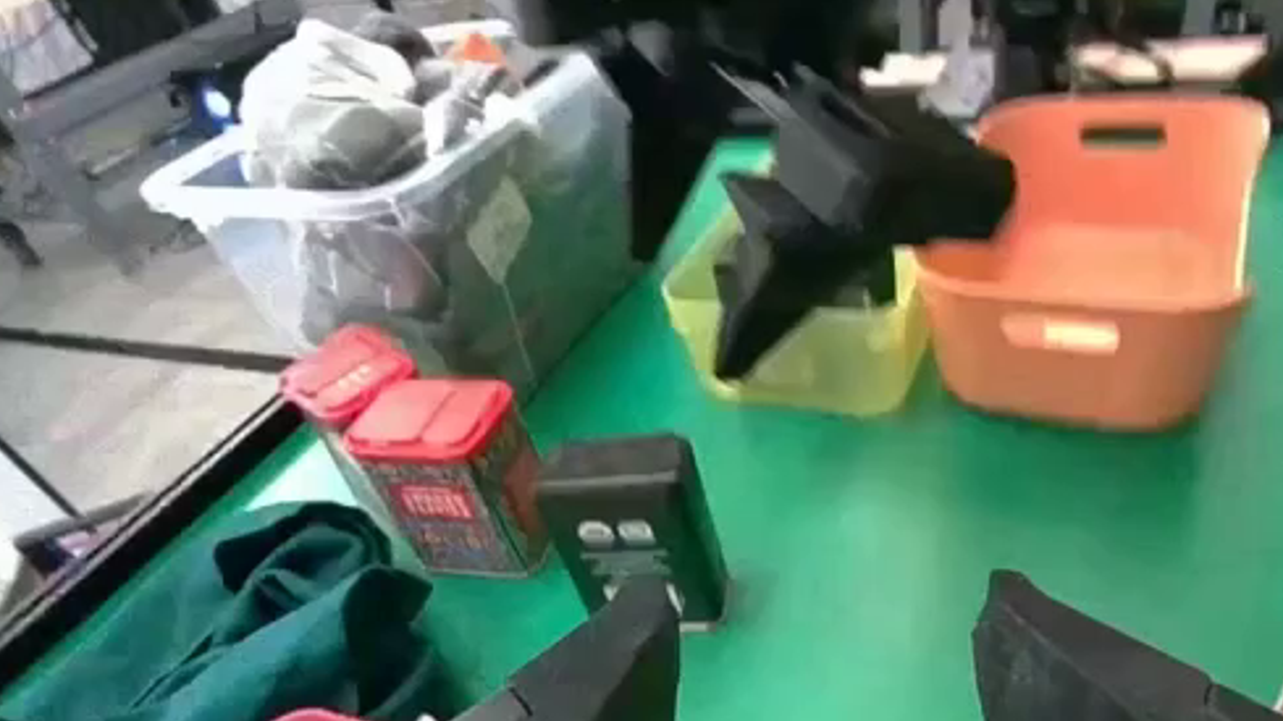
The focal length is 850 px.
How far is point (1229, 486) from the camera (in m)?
0.374
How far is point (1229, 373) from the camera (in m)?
0.427
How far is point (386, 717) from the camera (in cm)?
30.4
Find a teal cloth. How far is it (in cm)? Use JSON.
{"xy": [274, 646], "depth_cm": 29.2}
